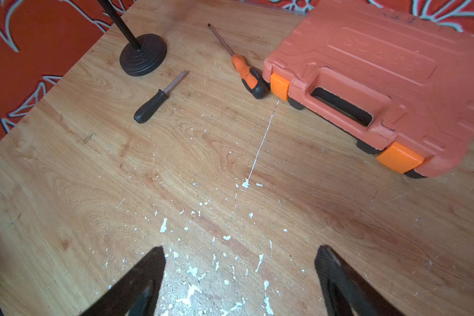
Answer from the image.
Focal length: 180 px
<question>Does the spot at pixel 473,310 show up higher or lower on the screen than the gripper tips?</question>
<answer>lower</answer>
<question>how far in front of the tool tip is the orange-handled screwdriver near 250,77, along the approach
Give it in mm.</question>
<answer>271mm</answer>
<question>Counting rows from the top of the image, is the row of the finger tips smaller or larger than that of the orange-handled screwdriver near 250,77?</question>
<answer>larger</answer>
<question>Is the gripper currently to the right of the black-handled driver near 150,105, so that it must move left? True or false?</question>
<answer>true</answer>
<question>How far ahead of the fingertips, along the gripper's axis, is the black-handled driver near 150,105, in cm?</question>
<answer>29.5cm</answer>
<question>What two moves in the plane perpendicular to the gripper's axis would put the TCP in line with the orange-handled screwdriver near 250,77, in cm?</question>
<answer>1.2cm to the right, 6.2cm up</answer>
